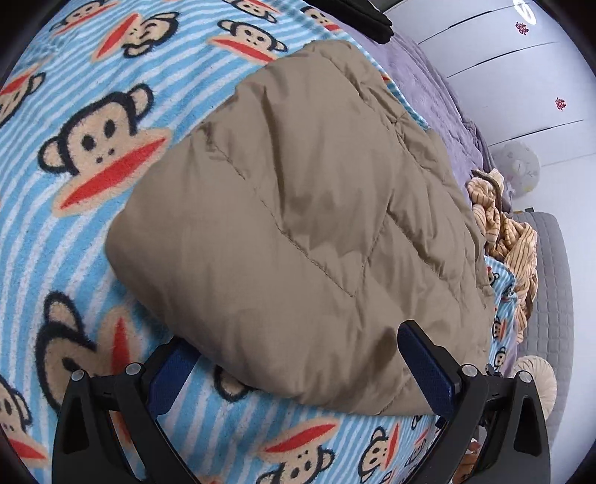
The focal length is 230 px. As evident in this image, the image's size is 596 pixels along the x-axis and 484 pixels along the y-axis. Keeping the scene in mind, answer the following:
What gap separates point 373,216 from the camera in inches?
4.57

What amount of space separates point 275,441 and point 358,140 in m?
0.188

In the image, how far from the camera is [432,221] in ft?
0.471

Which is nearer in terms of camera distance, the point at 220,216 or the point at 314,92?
the point at 220,216

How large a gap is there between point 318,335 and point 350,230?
2.00 inches

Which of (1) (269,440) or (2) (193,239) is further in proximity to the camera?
(1) (269,440)

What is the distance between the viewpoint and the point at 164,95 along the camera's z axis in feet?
0.329

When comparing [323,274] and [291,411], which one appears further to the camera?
[291,411]

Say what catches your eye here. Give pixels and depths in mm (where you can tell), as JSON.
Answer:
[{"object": "tan quilted puffer jacket", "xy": [306, 209], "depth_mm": 93}, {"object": "blue striped monkey-print blanket", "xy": [67, 194]}, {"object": "tan striped garment", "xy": [510, 238]}, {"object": "purple blanket", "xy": [428, 89]}]

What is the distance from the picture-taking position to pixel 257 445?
0.354ft

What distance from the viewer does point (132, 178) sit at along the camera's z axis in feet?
0.311

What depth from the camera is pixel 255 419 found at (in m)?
0.112

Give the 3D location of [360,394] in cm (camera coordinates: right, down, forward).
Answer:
(3.2, 7.4, 10.3)

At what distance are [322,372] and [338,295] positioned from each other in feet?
0.120

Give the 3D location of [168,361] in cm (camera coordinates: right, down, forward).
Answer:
(-5.1, 4.1, 7.1)

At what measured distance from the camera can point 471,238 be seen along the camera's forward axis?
212mm

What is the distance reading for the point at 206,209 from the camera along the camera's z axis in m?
0.064

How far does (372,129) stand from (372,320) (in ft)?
0.355
